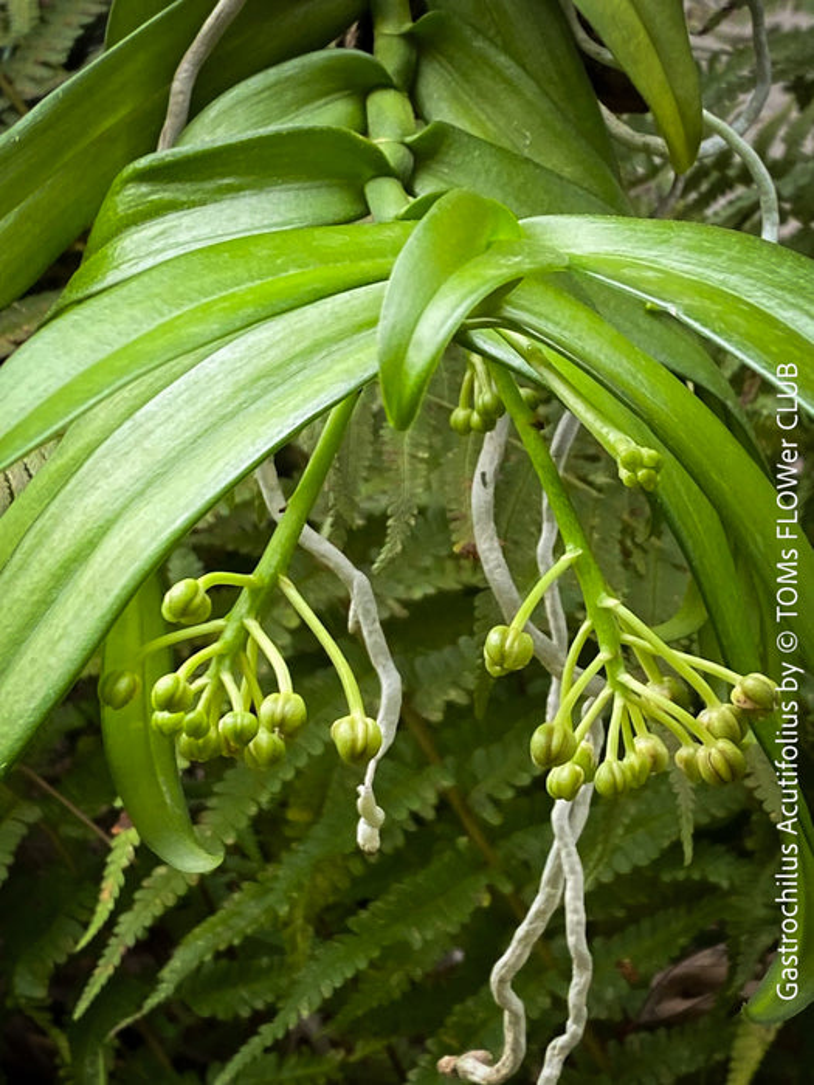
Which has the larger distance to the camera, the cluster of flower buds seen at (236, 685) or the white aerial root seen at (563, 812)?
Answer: white aerial root
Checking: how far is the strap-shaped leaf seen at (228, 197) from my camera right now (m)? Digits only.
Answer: 0.422
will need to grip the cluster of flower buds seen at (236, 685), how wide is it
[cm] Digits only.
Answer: 5.1
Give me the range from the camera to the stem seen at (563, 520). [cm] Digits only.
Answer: 37.0
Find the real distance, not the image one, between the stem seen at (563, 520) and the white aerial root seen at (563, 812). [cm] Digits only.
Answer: 10.7
